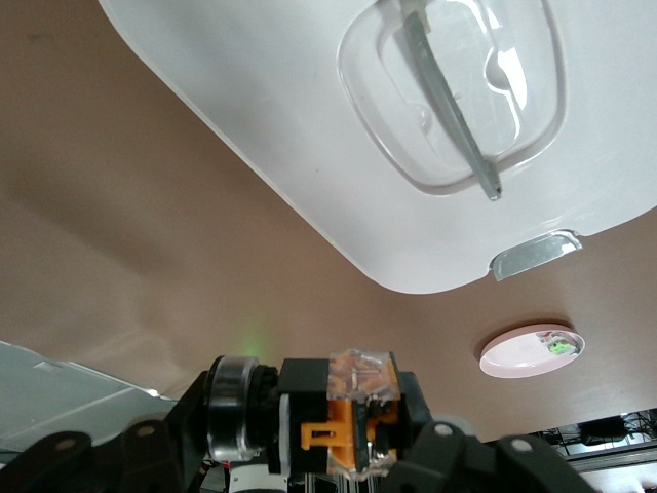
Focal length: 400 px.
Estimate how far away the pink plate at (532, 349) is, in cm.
66.5
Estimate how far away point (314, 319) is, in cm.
63.0
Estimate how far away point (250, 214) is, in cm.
46.0
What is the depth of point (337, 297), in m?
0.586
